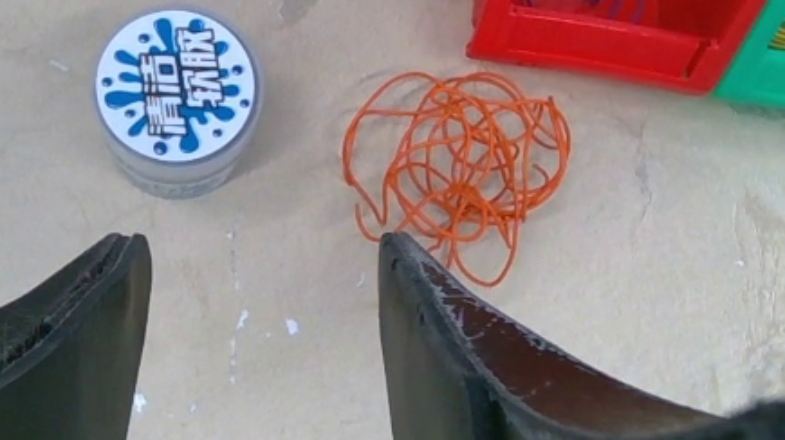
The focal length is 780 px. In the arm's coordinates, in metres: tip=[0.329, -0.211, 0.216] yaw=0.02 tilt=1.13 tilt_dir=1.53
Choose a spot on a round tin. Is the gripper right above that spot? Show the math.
Round tin: pixel (175, 80)
Spot straight below the gripper: (217, 309)
Error right in the picture: about -0.021 m
Error up in the picture: about 0.078 m
Picture right, in the arm's axes = (cos(yaw), sin(yaw)) = (cos(0.02), sin(0.02)) = (1.000, 0.020)
Picture up, in the arm's axes = (-sin(yaw), cos(yaw)) = (-0.020, 1.000)
Move = error right * picture right + error up * picture up = -0.021 * (1.000, 0.020) + 0.078 * (-0.020, 1.000) = (-0.023, 0.078) m
Target = tip + move = (0.329, -0.211) + (-0.023, 0.078) = (0.306, -0.133) m
Length of the move = sqrt((-0.023)^2 + 0.078^2) = 0.081 m
Lined up (within 0.02 m)? 0.081 >= 0.02, so no
